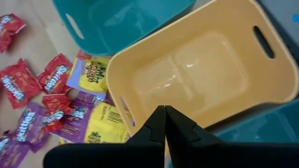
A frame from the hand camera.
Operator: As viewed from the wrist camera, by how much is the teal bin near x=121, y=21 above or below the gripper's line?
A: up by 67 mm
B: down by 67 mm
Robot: A: up by 67 mm
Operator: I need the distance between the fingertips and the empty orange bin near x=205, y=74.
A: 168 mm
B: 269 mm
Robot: A: 168 mm
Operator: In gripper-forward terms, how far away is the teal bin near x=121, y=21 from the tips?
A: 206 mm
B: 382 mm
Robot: A: 206 mm
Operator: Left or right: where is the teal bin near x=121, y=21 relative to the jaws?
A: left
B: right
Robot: A: left
